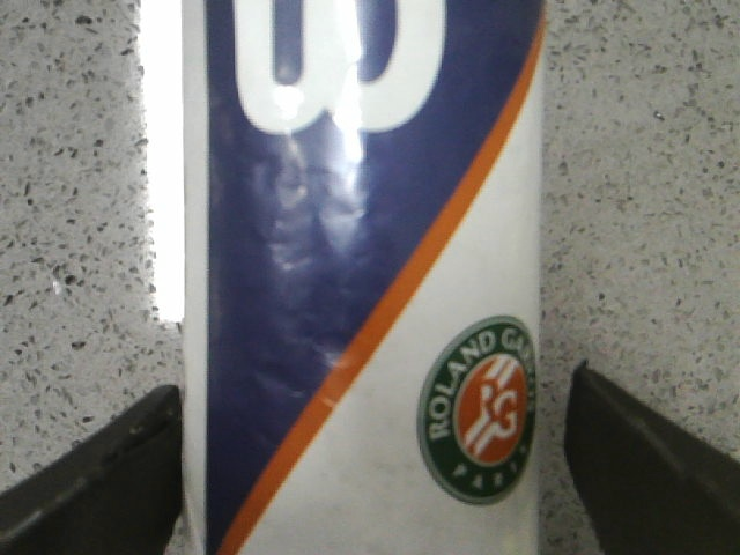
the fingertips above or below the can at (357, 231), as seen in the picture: below
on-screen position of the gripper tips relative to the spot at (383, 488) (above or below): above
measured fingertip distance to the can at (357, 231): 0.06 m
